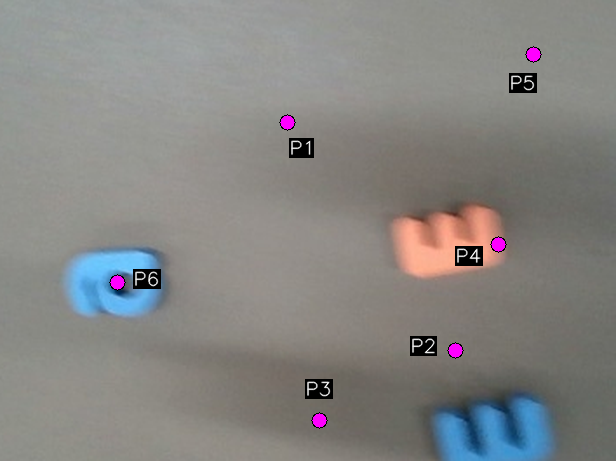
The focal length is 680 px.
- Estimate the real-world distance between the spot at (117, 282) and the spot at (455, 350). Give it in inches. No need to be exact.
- Around 5 in
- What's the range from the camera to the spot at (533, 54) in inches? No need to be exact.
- Around 9 in
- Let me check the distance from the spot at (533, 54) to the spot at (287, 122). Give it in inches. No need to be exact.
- Around 3 in
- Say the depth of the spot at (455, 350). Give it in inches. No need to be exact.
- Around 10 in
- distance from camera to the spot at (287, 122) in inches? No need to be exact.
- Around 9 in
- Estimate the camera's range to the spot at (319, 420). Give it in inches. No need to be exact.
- Around 10 in
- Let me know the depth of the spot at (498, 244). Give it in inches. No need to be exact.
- Around 9 in
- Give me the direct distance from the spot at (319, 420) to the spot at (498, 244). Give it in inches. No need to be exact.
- Around 4 in
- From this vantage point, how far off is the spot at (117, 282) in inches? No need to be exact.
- Around 10 in
